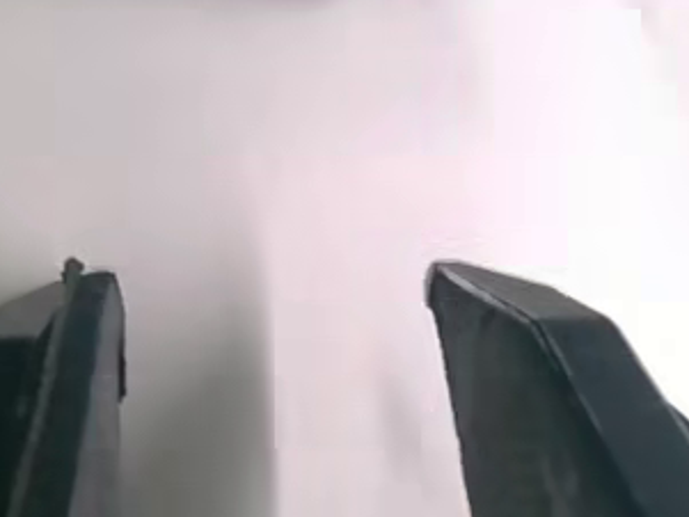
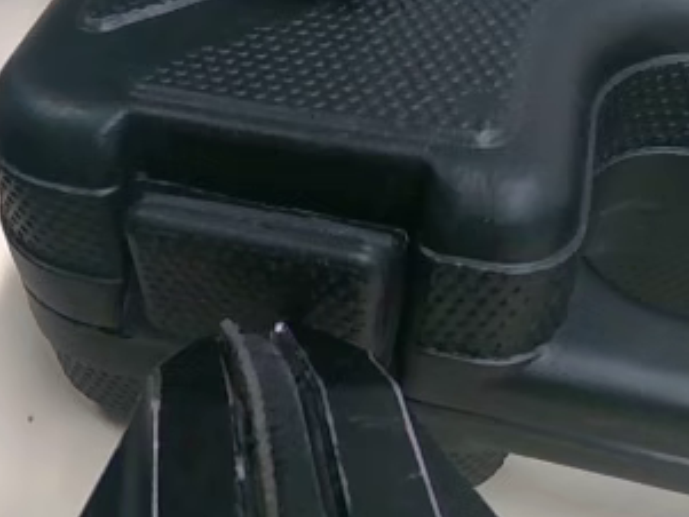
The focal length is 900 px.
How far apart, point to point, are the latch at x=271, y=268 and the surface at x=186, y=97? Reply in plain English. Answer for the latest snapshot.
Measured point to point, the latch at x=271, y=268 and the surface at x=186, y=97 are 2.1 centimeters apart.
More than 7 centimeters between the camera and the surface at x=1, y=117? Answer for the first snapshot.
yes
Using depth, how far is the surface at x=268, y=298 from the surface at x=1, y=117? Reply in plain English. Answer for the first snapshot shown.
Straight-line distance, the surface at x=268, y=298 to the surface at x=1, y=117: 4.3 centimeters.
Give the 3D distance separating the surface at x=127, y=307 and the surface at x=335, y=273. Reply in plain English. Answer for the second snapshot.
The actual distance between the surface at x=127, y=307 and the surface at x=335, y=273 is close to 3.1 centimeters.
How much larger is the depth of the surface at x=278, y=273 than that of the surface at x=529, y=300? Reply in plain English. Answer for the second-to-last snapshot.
Along the depth axis, the surface at x=278, y=273 lies beyond the surface at x=529, y=300 by 4.3 centimeters.
